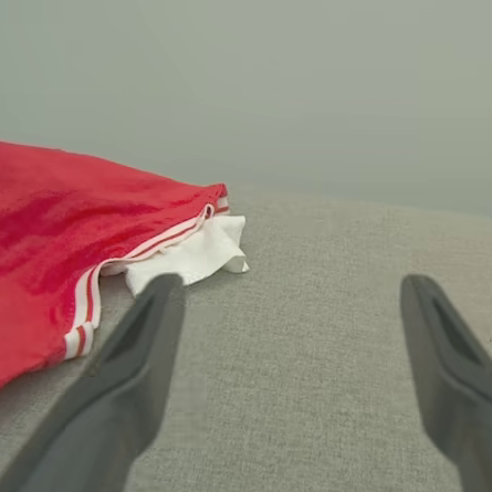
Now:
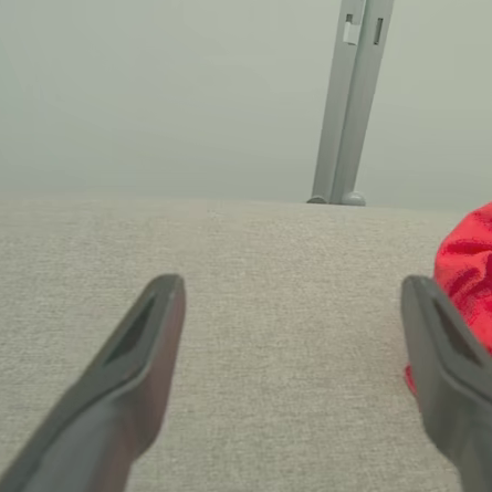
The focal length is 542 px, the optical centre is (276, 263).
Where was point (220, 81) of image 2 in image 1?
[433, 100]
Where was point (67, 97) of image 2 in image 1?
[292, 111]
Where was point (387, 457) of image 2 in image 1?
out of view
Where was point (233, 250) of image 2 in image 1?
[463, 255]
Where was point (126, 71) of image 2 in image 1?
[347, 89]
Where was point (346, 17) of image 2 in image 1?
out of view
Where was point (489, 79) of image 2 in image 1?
out of view
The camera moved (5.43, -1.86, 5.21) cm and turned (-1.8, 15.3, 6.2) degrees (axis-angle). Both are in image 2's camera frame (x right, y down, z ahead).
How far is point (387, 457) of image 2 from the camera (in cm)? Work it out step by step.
Same point in image 1: out of view, so can't triangulate
Depth by eye ~ 23.4 cm
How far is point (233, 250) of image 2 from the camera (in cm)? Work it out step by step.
Same point in image 1: (463, 255)
Lens distortion: small
With the camera's turn undone = (463, 255) rotated by (1.8, -15.3, -6.2) degrees = (309, 227)
Parallax in x = 309 - 233 = 76 px
Pixels from centre = 309 - 276 = 33 px
Depth = (focal length * move right - pixels from centre * move ahead) / parallax = (542 * 5.43 - 33 * 5.21) / 76 = (2943.06 - 171.93) / 76 = 2771.13 / 76 = 36.5 cm
